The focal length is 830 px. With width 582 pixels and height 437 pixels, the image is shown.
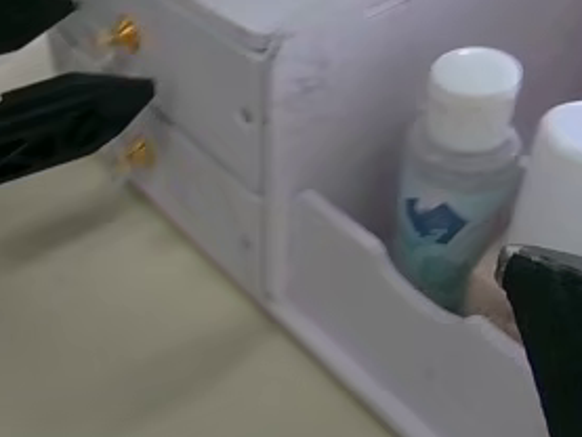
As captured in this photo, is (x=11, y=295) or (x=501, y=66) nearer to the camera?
(x=501, y=66)

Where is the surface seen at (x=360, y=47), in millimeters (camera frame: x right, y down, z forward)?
(20, -52, 258)

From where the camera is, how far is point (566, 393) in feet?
0.308

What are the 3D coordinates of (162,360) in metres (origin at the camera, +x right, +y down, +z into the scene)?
(-0.046, 0.051, 0.294)

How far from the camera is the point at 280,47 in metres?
0.238

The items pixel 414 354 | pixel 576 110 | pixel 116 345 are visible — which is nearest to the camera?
pixel 576 110

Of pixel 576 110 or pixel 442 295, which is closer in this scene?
pixel 576 110

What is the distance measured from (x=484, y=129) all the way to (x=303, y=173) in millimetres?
61

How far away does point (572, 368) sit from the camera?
0.306 ft

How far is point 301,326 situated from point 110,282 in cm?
8.0

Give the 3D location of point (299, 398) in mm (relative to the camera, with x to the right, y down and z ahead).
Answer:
(2, 61, 286)

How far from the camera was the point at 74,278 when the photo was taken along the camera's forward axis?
1.055 ft

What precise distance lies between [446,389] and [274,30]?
114mm

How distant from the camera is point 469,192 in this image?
245 mm

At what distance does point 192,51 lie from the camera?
268 millimetres

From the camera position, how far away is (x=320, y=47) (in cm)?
24.8

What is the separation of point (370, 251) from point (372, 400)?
55 mm

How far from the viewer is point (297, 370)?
29.5cm

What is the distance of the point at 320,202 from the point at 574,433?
0.176 meters

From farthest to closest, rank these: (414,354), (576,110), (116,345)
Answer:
(116,345)
(414,354)
(576,110)

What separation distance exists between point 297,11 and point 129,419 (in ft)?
0.470

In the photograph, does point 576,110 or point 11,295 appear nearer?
point 576,110

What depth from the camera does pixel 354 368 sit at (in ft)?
0.921
